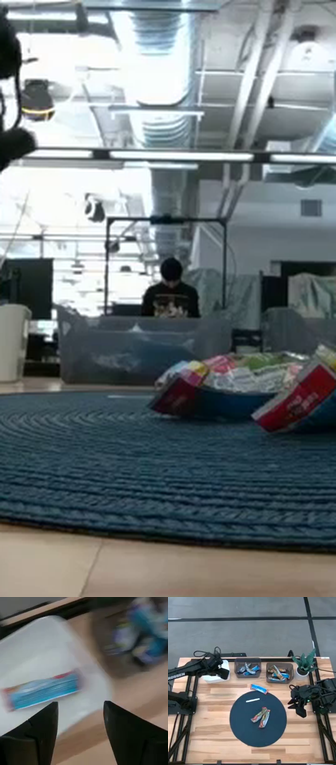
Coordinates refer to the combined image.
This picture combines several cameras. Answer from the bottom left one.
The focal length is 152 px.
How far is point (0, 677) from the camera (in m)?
0.256
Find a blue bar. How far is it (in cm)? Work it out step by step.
Position in the image: (42, 689)
Edge pixels: (39, 679), (46, 701)
Apparent span = sqrt((46 - 39)**2 + (701 - 679)**2) = 23 px
True span ~ 3.7 cm
Depth = focal length * true span / apparent span = 152 * 3.7 / 23 = 24.5 cm
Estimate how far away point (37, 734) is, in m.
0.061
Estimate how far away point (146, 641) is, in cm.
25.6
